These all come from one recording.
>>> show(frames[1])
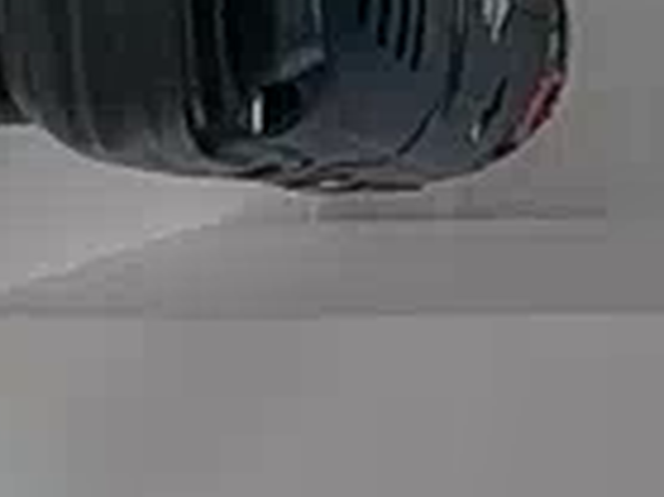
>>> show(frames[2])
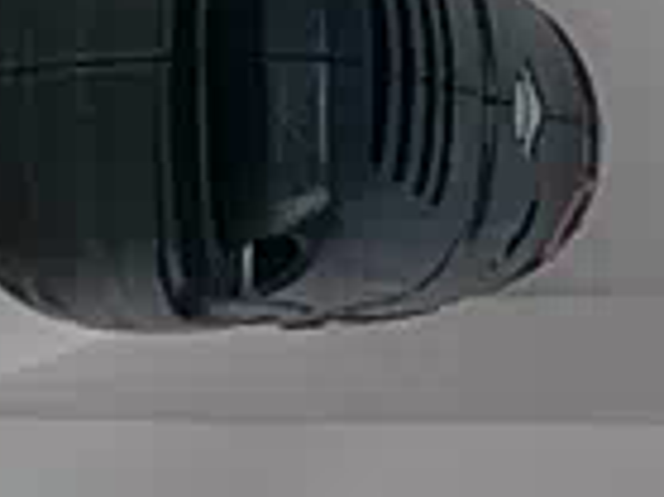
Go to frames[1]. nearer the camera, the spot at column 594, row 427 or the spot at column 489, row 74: spot at column 489, row 74
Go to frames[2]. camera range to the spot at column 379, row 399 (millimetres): 289
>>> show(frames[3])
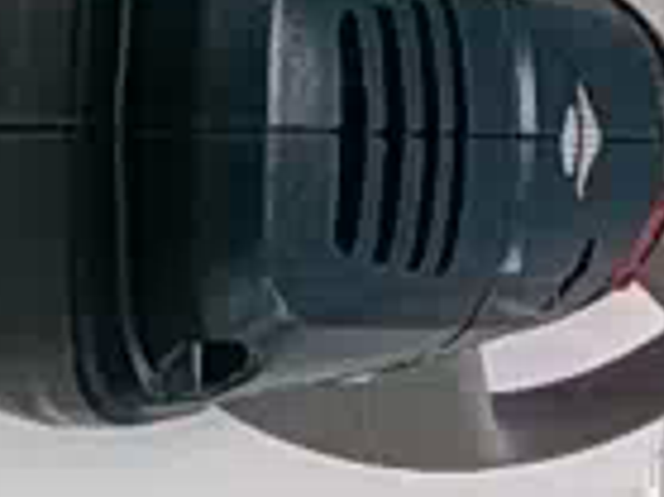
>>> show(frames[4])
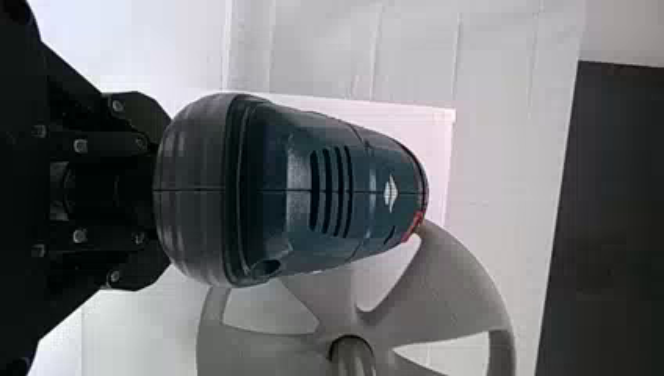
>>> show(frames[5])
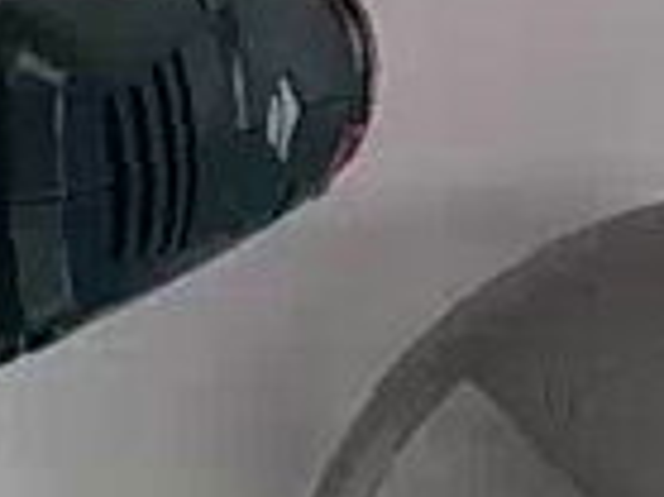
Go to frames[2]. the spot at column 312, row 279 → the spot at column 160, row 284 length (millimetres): 12
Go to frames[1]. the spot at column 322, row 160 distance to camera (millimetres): 109
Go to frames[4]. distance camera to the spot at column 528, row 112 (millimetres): 979
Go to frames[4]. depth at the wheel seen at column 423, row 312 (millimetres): 285
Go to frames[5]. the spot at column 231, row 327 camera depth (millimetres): 350
